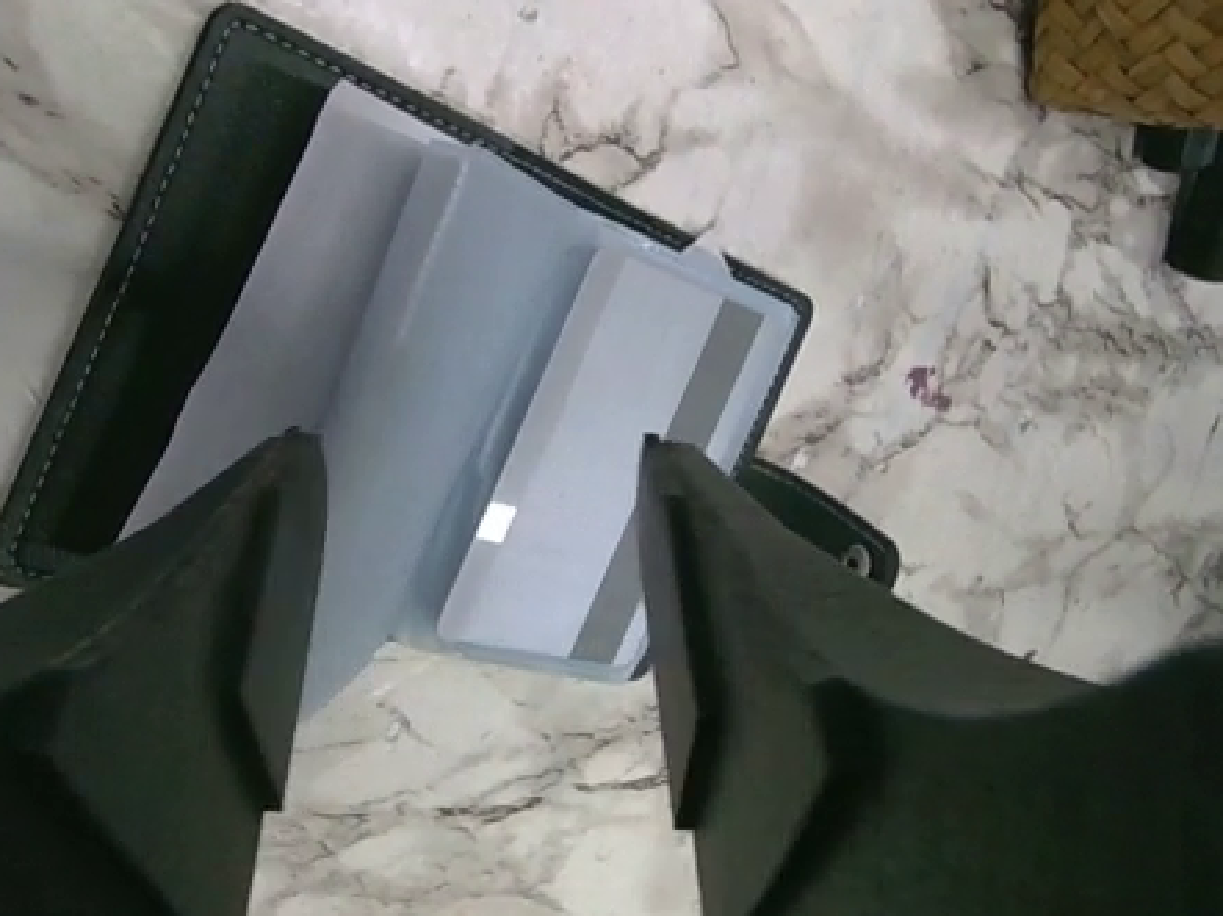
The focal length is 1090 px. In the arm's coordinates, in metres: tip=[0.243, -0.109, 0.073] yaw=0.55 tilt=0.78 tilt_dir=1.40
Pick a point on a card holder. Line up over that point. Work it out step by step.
Card holder: at (255, 87)
Spot straight below the gripper: (316, 348)
Error right in the image ≈ -0.006 m
Error up in the image ≈ 0.046 m
Image right, in the arm's axes = (cos(yaw), sin(yaw)) = (cos(0.55), sin(0.55)) = (0.853, 0.523)
Image up, in the arm's axes = (-sin(yaw), cos(yaw)) = (-0.523, 0.853)
Move = error right × image right + error up × image up = -0.006 × (0.853, 0.523) + 0.046 × (-0.523, 0.853) = (-0.029, 0.036) m
Target = tip + move = (0.243, -0.109) + (-0.029, 0.036) = (0.214, -0.073) m
Length of the move = √((-0.029)² + 0.036²) = 0.046 m
Lined up before moving (within 0.02 m)? 0.046 ≥ 0.02, so no
